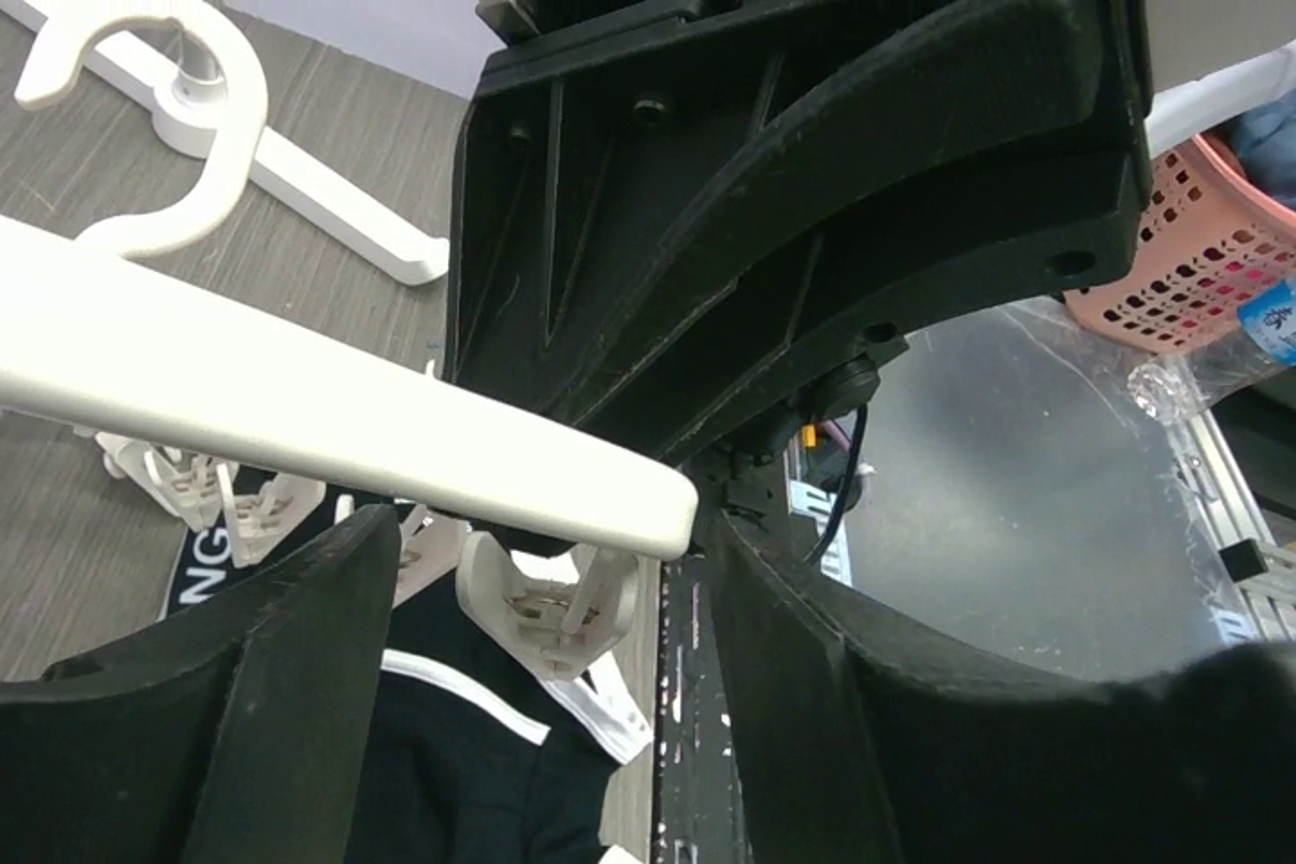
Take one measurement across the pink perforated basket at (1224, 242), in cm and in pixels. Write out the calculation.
True size ≈ 17.8 cm
Edges: (1143, 347), (1259, 191)
Apparent size = √((1259 − 1143)² + (347 − 191)²) = 194 px
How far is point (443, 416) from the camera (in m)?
0.076
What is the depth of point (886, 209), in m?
0.135
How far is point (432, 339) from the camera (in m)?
0.472
